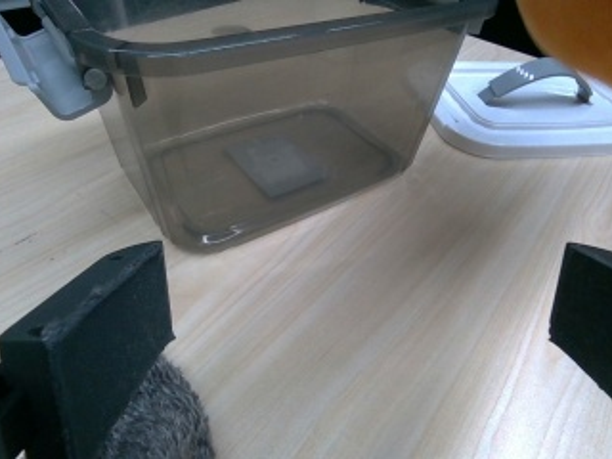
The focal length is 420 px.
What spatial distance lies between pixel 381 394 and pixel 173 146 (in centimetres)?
15.1

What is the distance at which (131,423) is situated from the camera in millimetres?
160

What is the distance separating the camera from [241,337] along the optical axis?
214 millimetres

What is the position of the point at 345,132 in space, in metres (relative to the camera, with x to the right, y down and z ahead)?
(0.023, -0.057, 0.244)

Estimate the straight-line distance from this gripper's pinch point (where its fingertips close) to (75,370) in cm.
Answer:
7.3

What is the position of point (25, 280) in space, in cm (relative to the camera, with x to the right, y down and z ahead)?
(-15.3, 2.8, 23.2)

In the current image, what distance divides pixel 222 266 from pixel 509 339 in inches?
6.55

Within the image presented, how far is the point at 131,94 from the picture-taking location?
16.3 centimetres

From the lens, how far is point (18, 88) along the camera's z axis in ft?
1.242

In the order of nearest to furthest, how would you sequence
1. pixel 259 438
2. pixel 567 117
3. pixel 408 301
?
1. pixel 259 438
2. pixel 408 301
3. pixel 567 117

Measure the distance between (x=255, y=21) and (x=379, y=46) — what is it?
0.133 m

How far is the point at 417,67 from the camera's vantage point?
241 millimetres

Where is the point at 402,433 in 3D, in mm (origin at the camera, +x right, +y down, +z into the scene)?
(44, 91, 184)

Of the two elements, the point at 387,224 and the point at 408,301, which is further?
the point at 387,224

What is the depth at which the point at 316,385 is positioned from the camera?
198 mm

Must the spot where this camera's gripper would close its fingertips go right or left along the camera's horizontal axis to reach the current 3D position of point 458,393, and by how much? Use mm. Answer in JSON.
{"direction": "right", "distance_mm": 60}

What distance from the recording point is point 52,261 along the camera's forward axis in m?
0.243

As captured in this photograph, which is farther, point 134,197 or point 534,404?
point 134,197

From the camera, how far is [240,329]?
0.714 ft

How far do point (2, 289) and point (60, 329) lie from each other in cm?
21.6

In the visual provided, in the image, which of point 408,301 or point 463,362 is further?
point 408,301

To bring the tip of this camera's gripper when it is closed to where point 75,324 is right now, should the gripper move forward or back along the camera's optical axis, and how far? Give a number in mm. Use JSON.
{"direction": "back", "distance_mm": 56}

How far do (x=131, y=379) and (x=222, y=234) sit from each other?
0.586ft

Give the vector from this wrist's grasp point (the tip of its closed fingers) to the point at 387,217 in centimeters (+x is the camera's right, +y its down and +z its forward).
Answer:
(4.2, -1.6, 17.3)

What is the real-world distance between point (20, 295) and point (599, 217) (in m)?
0.381

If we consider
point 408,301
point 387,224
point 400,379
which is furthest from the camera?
point 387,224

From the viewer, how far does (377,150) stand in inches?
10.83
